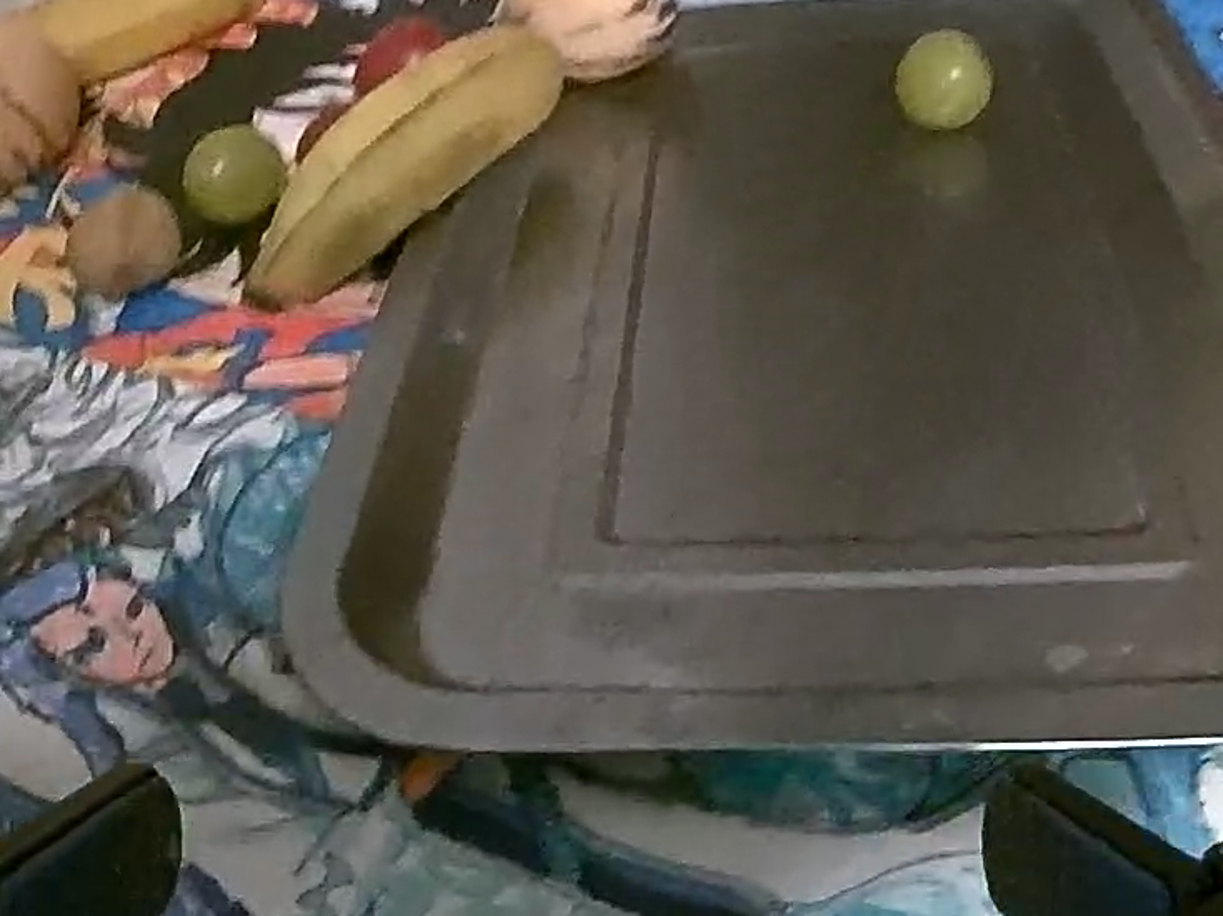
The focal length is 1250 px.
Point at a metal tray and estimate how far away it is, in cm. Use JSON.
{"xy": [765, 415], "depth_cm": 24.9}
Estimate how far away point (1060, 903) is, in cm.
10.5
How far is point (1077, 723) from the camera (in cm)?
17.1
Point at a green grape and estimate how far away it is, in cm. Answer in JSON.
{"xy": [237, 174], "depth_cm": 30.7}
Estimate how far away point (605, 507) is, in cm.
23.5
